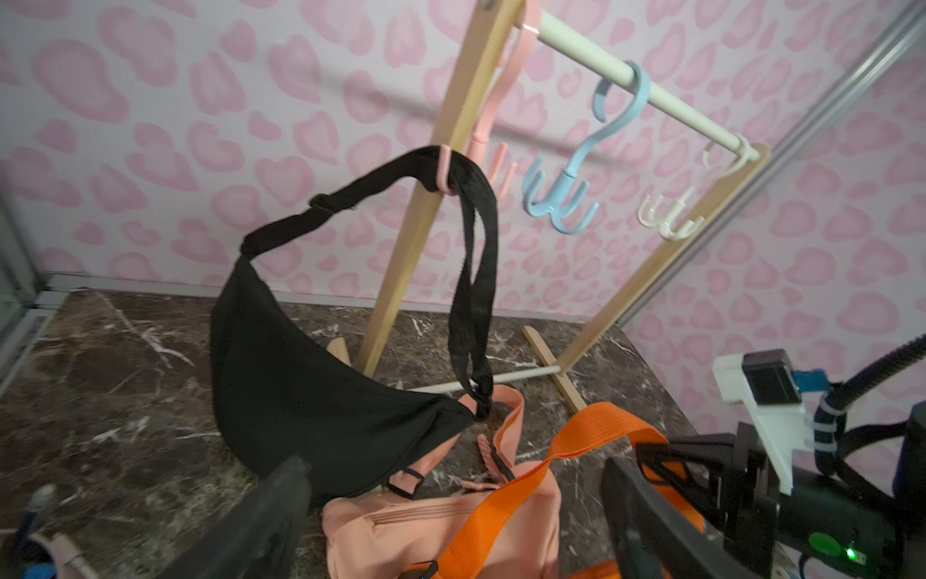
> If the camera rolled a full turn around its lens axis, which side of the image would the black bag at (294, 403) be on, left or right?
left
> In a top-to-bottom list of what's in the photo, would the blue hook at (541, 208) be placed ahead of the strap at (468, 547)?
yes
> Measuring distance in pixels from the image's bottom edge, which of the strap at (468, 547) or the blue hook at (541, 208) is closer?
the strap
